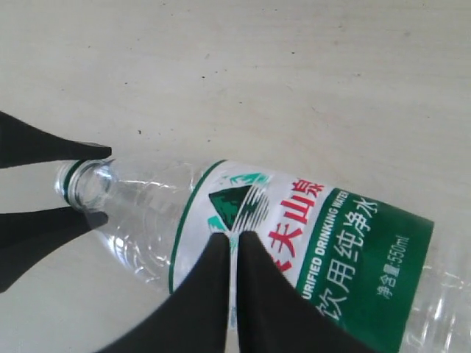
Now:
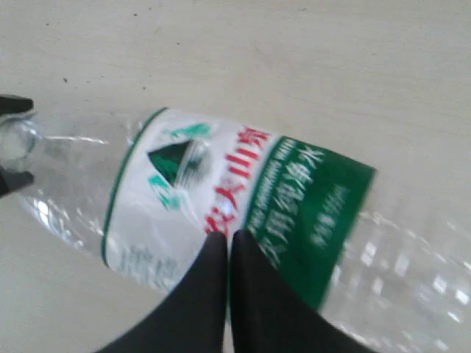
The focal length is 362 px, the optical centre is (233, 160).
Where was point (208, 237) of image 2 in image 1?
moved
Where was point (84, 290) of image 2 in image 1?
hidden
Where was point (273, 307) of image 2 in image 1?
on the gripper
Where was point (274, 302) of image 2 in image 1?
on the gripper
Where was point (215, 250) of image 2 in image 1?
on the gripper
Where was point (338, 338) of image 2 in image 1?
on the gripper
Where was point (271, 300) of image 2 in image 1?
on the gripper
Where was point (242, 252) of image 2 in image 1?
on the gripper
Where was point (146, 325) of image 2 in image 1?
on the gripper
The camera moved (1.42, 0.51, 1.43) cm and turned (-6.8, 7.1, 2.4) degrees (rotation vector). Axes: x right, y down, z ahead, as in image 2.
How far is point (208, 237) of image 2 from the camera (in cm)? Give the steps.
Match in image 1: it moved, so can't triangulate
Depth by eye ~ 11.1 cm
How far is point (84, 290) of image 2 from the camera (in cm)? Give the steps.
Match in image 1: hidden, so can't triangulate
Depth by eye ~ 21.1 cm
